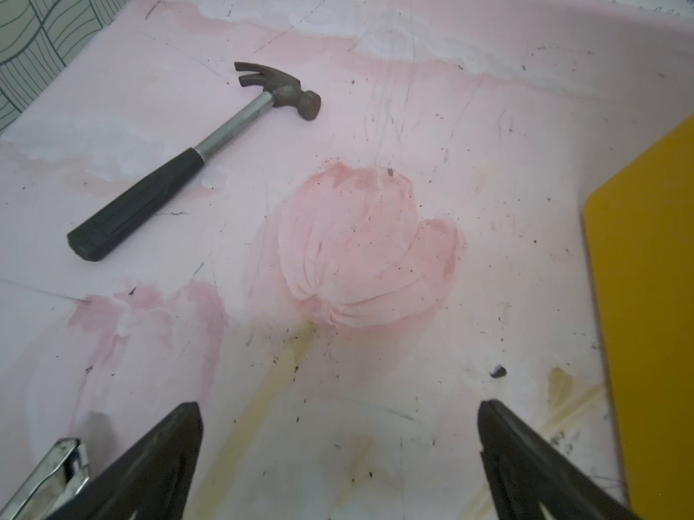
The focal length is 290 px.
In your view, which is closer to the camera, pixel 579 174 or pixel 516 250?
pixel 516 250

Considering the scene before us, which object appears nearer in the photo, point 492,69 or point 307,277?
point 307,277

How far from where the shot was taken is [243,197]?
18.1 centimetres

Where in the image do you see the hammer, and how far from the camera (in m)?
[180, 172], 0.176 m

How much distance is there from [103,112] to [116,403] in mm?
187

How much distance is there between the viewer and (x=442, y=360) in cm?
15.1

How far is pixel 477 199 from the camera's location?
0.629ft

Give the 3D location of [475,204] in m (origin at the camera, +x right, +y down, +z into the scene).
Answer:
(0.083, -0.034, 0.190)

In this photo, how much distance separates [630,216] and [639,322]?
53 mm

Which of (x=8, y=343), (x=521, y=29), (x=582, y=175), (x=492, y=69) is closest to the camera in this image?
(x=8, y=343)

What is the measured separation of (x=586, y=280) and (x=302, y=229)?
0.170 m

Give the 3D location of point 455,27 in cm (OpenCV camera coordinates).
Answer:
(10.0, -20.1, 26.7)

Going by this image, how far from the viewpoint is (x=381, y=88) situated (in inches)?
8.98

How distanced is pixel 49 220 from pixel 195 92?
0.124m

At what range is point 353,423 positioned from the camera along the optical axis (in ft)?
0.450

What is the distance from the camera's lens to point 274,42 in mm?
243

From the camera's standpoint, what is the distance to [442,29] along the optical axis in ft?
0.868

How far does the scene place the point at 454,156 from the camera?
205 mm
